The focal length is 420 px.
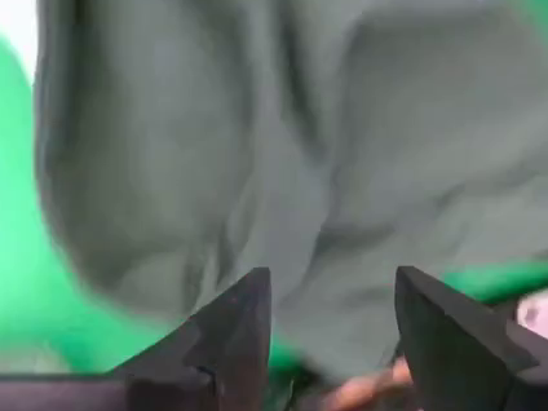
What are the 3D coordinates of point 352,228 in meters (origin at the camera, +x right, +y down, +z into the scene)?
(0.052, 0.015, 0.275)

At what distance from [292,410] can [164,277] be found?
0.139 meters

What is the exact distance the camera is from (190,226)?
26.9cm

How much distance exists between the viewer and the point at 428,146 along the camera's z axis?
0.263 metres

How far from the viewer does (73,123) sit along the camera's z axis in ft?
0.791

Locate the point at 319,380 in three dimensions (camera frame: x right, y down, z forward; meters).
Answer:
(0.035, 0.132, 0.309)

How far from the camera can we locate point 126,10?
0.745ft

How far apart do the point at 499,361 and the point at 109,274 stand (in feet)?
0.822

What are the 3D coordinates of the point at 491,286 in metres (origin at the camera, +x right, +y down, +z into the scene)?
(0.165, 0.061, 0.305)

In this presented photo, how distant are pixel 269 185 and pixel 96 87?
111 millimetres

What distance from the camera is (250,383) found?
0.250 ft

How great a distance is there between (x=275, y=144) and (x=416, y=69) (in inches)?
3.79

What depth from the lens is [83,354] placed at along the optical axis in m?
0.289

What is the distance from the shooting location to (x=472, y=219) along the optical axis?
0.283 meters

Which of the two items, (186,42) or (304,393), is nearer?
(186,42)

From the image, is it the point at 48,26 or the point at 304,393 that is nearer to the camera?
the point at 48,26

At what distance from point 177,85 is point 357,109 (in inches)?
4.16

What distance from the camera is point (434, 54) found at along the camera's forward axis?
0.247 m

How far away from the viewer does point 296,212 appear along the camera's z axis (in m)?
0.261

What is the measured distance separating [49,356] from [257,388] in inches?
10.20
